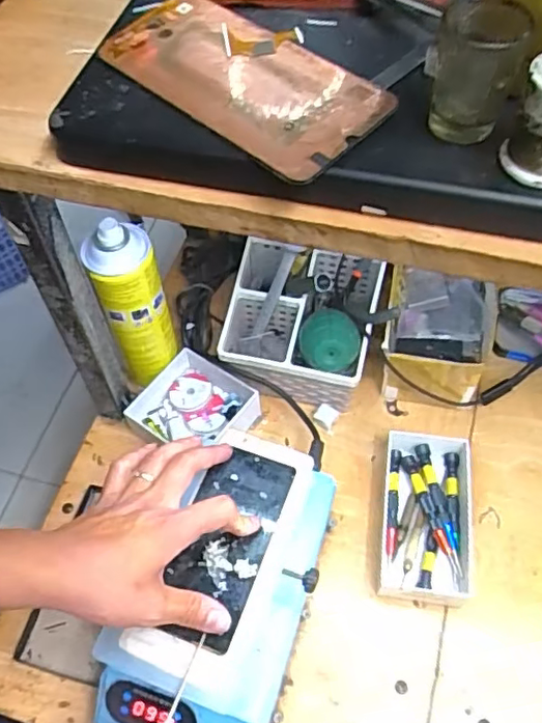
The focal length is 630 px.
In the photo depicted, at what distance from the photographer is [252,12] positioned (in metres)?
0.335

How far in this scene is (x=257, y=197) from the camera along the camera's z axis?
30.0 cm

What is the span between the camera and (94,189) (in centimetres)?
31.8

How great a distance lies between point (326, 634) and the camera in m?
0.558

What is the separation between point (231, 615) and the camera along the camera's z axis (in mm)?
444

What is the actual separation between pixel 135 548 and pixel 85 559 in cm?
3.3

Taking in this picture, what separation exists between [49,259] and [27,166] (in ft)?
0.566

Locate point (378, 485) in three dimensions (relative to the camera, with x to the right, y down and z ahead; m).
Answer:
(0.108, 0.125, 0.630)

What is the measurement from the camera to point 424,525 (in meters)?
0.584

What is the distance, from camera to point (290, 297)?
0.645 metres

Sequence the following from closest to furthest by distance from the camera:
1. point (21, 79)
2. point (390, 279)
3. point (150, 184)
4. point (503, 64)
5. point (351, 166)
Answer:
point (503, 64), point (351, 166), point (150, 184), point (21, 79), point (390, 279)

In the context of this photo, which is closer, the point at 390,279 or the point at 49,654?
the point at 49,654

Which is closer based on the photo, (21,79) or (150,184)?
(150,184)

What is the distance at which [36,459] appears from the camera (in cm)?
148.9

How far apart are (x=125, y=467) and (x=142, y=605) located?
0.112m

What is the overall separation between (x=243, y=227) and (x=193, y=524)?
8.78 inches

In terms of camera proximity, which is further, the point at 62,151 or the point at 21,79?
the point at 21,79

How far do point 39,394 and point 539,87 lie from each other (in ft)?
4.931

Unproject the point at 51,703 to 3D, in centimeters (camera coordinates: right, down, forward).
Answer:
(-19.2, 29.9, 53.4)

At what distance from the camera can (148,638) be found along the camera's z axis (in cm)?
43.6

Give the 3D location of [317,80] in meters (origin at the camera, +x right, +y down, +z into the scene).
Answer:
(0.022, -0.130, 0.295)

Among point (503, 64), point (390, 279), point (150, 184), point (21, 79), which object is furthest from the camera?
point (390, 279)

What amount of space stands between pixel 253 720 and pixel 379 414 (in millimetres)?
328
